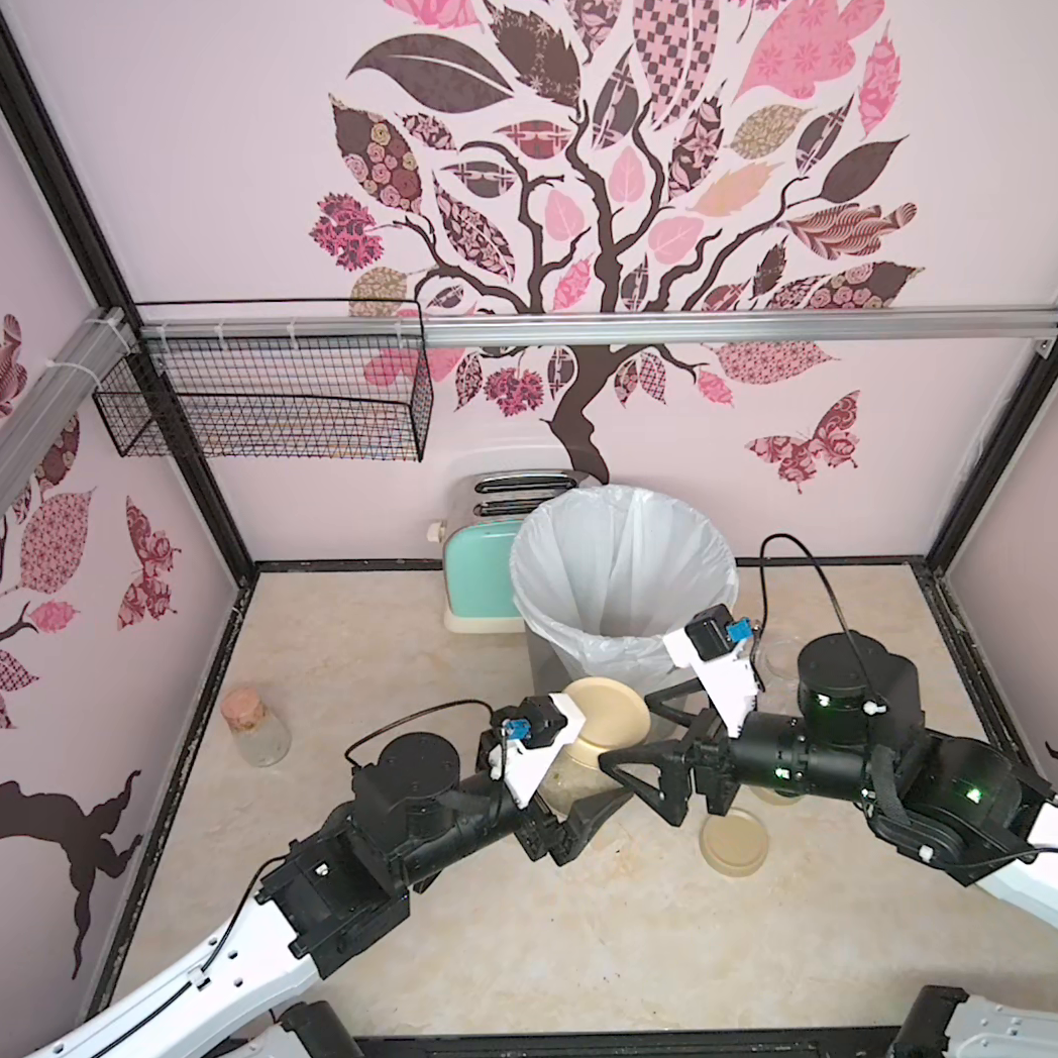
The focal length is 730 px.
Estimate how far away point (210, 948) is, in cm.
47.3
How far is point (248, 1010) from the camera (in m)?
0.47
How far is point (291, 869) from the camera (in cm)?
51.5
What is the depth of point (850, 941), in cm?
85.5
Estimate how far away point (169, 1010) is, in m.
0.45
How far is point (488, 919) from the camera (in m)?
0.87
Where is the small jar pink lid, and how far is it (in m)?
(258, 731), 0.938 m
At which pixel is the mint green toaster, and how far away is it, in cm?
(479, 545), 102.5 cm
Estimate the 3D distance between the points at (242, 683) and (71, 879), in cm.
33.0
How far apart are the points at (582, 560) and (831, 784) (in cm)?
52.7
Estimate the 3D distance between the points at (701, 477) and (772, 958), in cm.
70.9
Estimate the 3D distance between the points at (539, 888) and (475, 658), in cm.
36.5
